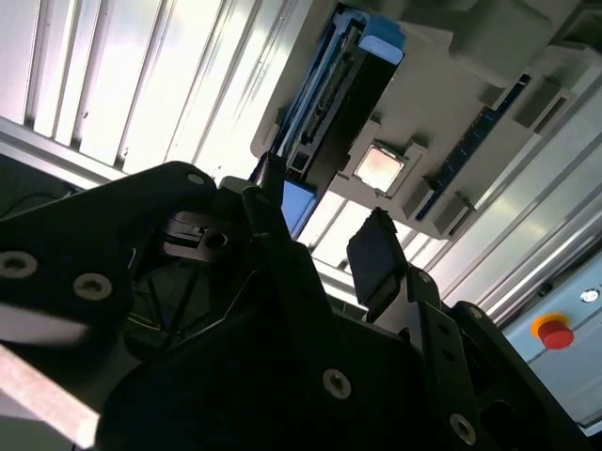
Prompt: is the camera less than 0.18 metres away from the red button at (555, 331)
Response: no

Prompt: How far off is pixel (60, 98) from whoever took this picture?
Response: 0.312 metres

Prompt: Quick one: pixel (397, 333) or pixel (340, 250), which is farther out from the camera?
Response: pixel (340, 250)

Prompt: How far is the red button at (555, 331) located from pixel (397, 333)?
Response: 0.358 metres

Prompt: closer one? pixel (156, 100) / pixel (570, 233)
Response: pixel (156, 100)

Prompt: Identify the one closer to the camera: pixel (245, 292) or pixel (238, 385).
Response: pixel (238, 385)

